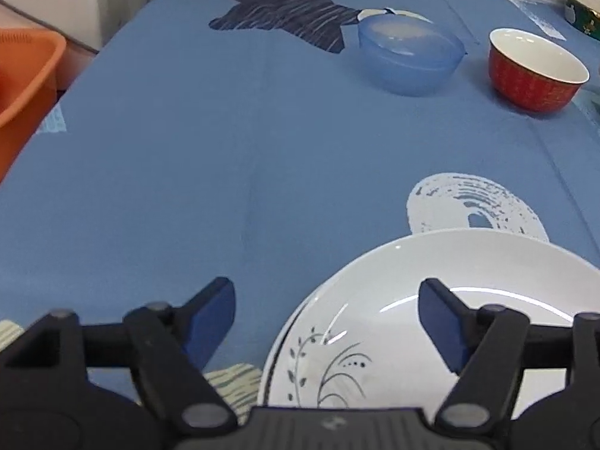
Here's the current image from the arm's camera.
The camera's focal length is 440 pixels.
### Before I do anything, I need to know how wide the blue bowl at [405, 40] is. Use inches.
3.5 inches

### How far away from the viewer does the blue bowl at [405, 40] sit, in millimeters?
424 millimeters

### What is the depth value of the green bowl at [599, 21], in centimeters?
64.5 centimeters

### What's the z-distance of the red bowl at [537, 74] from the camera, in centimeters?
35.8 centimeters

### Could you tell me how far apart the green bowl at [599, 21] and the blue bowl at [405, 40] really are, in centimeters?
46.9 centimeters

